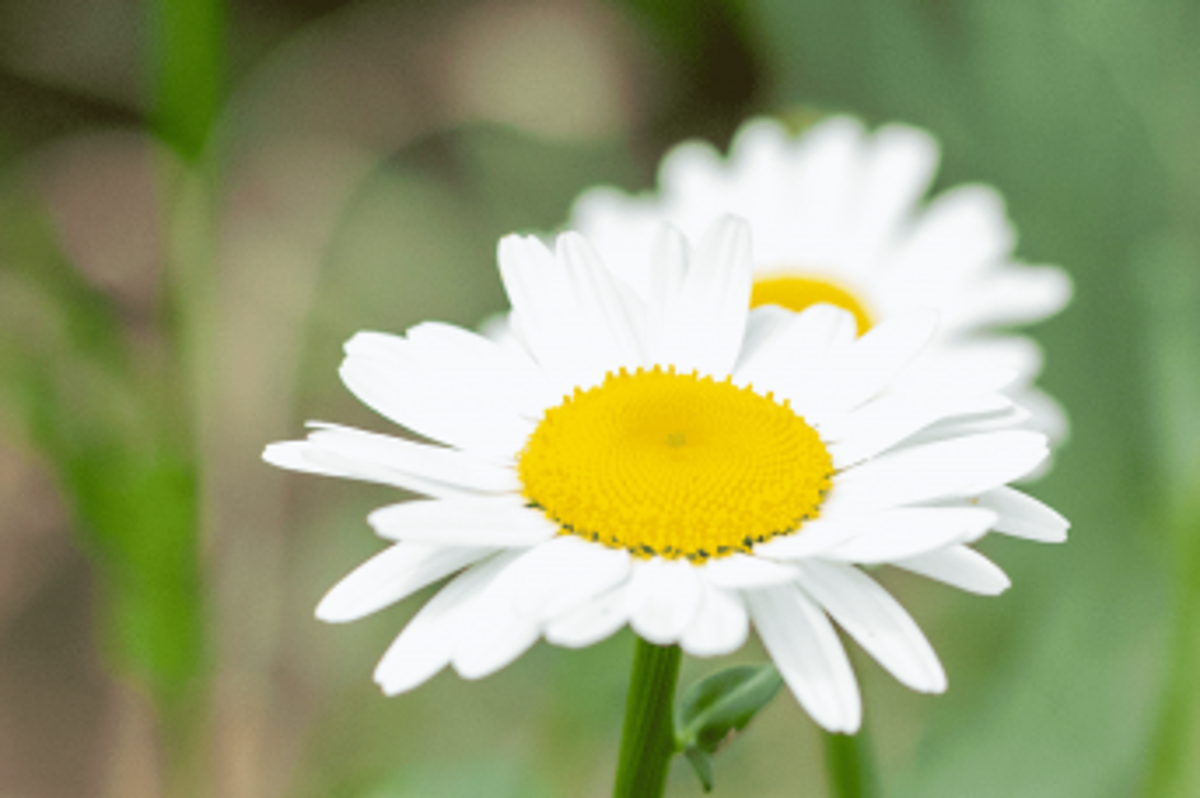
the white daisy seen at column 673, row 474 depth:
0.127 m
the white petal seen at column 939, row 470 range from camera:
0.129 m
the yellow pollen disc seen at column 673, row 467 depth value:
0.128 m
